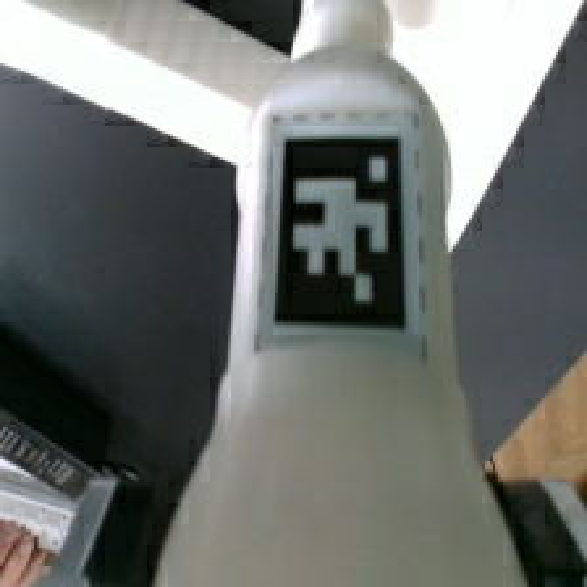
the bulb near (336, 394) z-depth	6.6 cm.
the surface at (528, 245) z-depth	25.5 cm.
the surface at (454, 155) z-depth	18.9 cm.
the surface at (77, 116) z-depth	22.6 cm.
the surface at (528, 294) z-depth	27.6 cm.
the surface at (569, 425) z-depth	173.1 cm.
